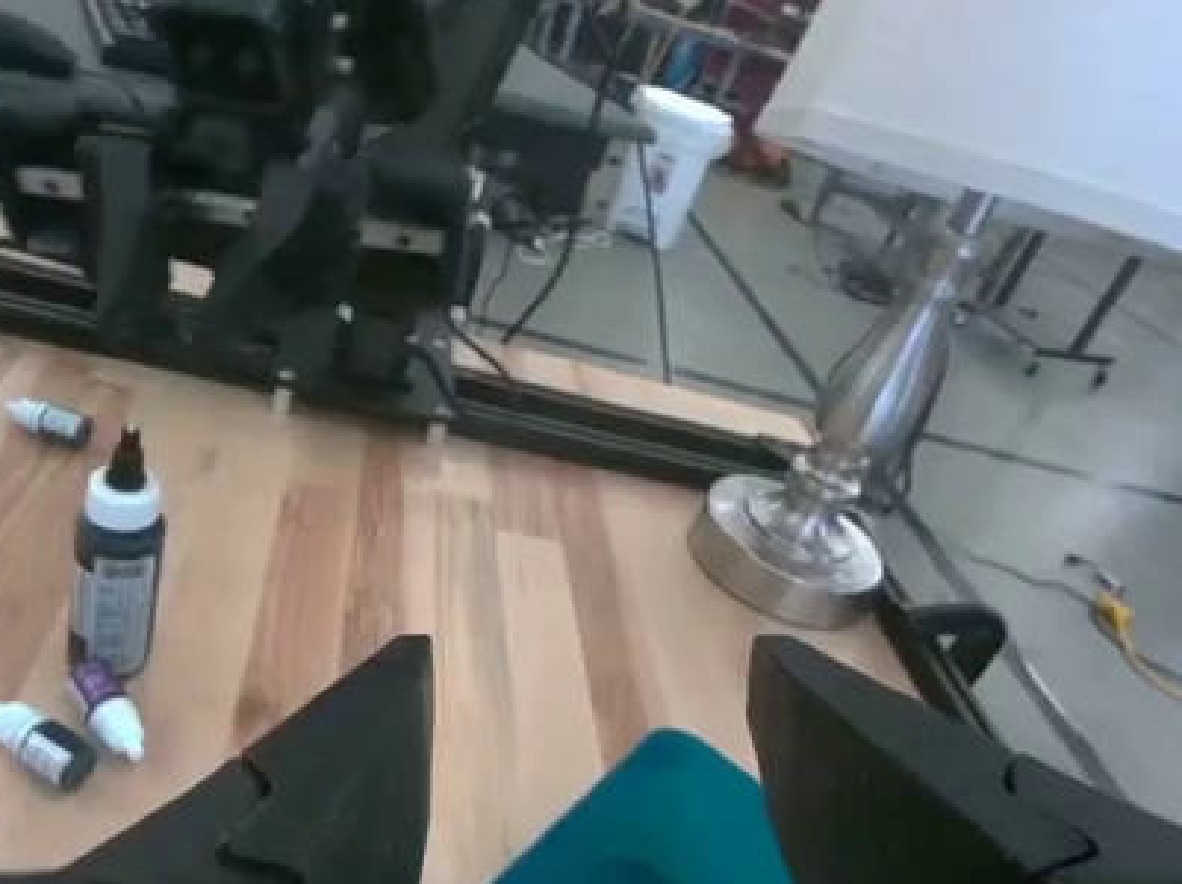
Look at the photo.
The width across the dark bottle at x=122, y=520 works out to 1.3 inches.
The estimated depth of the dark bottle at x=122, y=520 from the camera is 14.6 inches.
